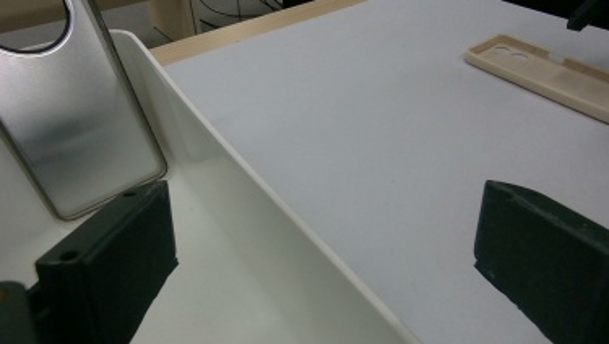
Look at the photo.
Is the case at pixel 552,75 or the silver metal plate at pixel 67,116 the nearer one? The silver metal plate.
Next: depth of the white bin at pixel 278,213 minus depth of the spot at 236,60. -27.1cm.
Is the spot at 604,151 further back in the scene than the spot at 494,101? Nope.
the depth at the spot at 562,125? 32.6cm.
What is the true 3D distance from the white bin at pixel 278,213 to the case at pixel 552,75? 39.5cm.
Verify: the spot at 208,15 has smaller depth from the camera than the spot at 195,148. Nope.
